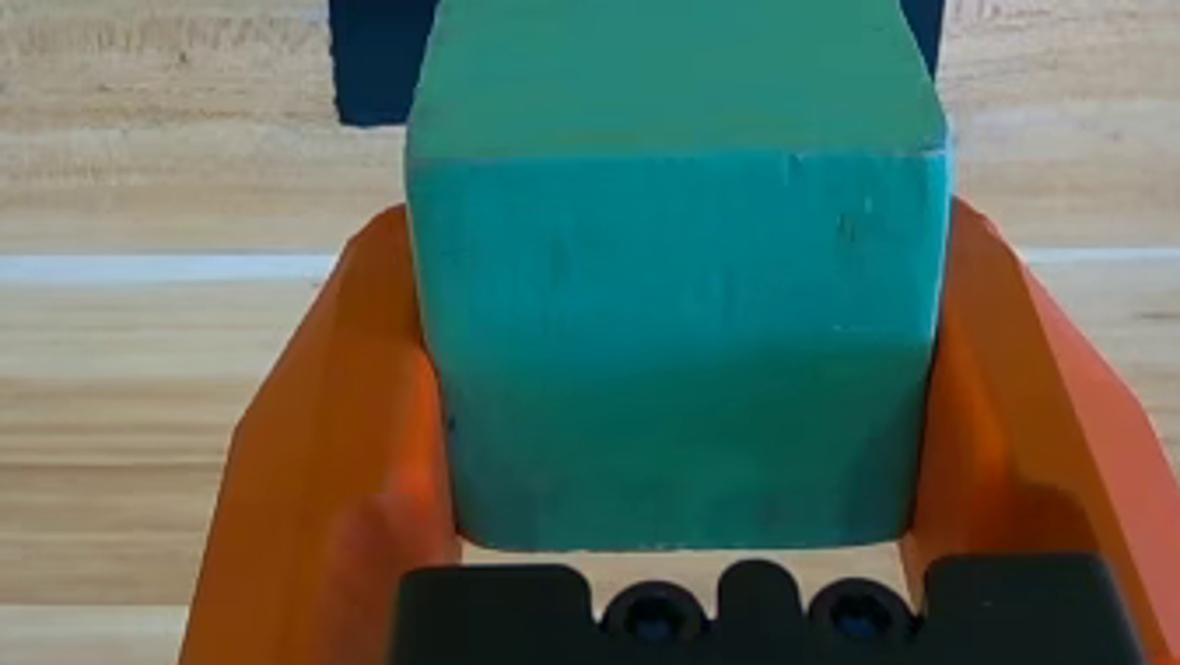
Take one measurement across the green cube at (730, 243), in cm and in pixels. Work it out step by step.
Physical size ≈ 4.1 cm
Edges: (415, 250), (947, 239)
Size in the image = sqrt((947 - 415)^2 + (250 - 239)^2) = 532 px
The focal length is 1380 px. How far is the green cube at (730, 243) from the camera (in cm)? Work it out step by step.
Depth = focal length * physical size / size in the image = 1380 * 4.1 / 532 = 10.6 cm
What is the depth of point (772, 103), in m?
0.107
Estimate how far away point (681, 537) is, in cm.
12.0
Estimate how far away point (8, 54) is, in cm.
23.6
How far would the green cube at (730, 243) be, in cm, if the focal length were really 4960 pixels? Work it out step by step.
Depth = focal length * physical size / size in the image = 4960 * 4.1 / 532 = 38.2 cm
